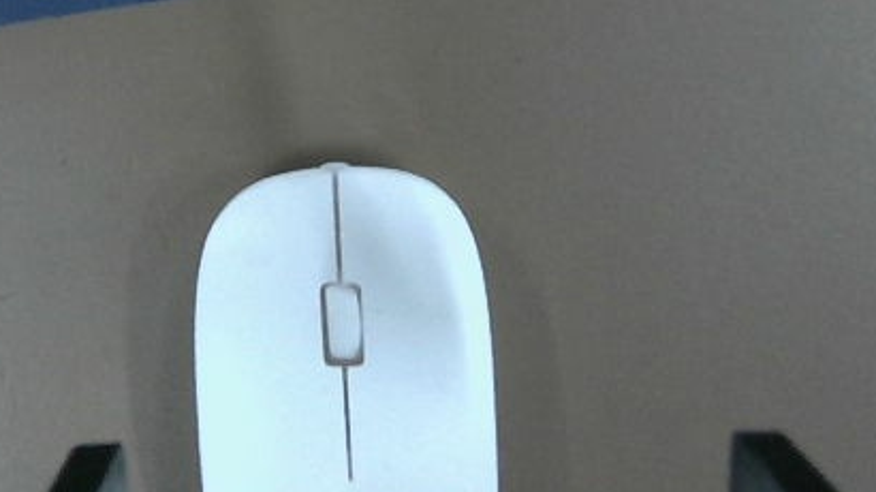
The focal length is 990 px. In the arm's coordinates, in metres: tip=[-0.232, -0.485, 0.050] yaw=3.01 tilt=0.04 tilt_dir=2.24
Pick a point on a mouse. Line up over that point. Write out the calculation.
Mouse: pixel (340, 326)
Where the gripper would land: (409, 394)
Error right in the image ~ -0.013 m
Error up in the image ~ 0.013 m
Image right, in the arm's axes = (cos(yaw), sin(yaw)) = (cos(3.01), sin(3.01)) = (-0.991, 0.131)
Image up, in the arm's axes = (-sin(yaw), cos(yaw)) = (-0.131, -0.991)
Move = error right * image right + error up * image up = -0.013 * (-0.991, 0.131) + 0.013 * (-0.131, -0.991) = (0.011, -0.015) m
New position = tip + move = (-0.232, -0.485) + (0.011, -0.015) = (-0.221, -0.500) m
Distance to move = sqrt(0.011**2 + (-0.015)**2) = 0.019 m
Lined up to begin with (within 0.02 m)? 0.019 < 0.02, so yes
